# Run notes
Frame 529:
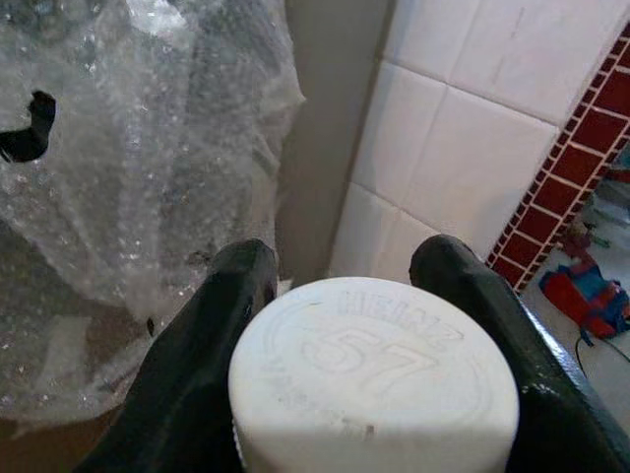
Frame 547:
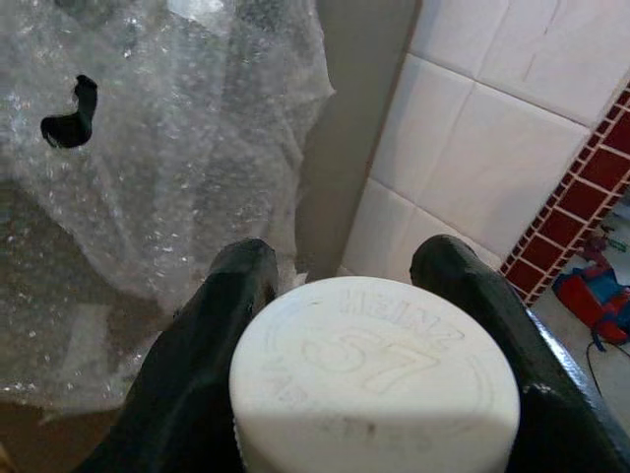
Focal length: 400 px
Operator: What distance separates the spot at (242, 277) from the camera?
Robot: 0.072 m.
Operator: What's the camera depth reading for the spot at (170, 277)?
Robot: 0.291 m.
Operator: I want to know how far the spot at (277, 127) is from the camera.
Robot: 0.335 m.
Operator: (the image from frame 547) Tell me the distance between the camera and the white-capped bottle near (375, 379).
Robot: 0.056 m.
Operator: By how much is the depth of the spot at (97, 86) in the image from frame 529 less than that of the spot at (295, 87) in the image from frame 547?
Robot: 0.123 m.
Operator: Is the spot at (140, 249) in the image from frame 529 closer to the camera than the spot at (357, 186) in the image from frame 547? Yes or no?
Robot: Yes.
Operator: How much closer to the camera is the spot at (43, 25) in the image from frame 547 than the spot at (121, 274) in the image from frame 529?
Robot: 0.088 m.
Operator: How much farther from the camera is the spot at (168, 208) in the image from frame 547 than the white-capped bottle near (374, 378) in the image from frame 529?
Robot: 0.211 m.
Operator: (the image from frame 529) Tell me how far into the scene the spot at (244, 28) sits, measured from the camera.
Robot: 0.323 m.
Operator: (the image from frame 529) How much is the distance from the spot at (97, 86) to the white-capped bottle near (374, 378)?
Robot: 0.240 m.
